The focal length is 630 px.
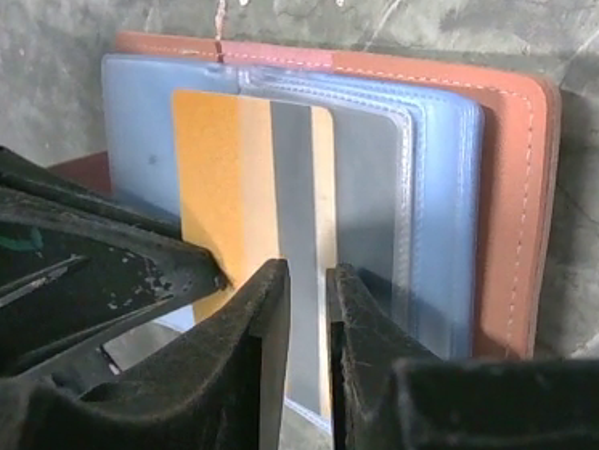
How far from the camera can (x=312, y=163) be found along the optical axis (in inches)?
5.72

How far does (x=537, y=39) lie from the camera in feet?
0.356

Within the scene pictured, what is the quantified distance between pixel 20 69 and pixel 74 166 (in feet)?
0.342

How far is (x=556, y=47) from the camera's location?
0.106 metres

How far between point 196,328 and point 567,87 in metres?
0.075

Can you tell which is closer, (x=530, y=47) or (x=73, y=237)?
(x=530, y=47)

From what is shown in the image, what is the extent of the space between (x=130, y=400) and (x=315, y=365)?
0.430ft

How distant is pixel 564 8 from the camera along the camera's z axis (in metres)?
0.103

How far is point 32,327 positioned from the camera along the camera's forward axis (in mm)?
185

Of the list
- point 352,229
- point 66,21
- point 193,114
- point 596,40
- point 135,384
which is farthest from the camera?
point 66,21

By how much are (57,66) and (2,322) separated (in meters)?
0.130

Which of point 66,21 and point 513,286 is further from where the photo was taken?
point 66,21

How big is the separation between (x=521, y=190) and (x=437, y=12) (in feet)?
0.133

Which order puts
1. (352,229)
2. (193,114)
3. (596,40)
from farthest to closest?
(193,114) → (352,229) → (596,40)

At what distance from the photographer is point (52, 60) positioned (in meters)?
0.272

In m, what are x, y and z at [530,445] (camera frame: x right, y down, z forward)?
(0.011, 0.011, 0.031)

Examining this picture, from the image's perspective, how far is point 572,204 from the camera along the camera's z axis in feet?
0.367

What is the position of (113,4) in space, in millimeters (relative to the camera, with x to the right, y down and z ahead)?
(-65, -77, 220)

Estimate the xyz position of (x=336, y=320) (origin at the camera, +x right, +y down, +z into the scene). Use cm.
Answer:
(0.6, 1.6, 10.7)

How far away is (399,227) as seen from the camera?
0.431 ft

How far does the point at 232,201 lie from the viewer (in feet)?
0.555

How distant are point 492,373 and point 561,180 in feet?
0.291

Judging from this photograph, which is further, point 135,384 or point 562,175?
point 562,175
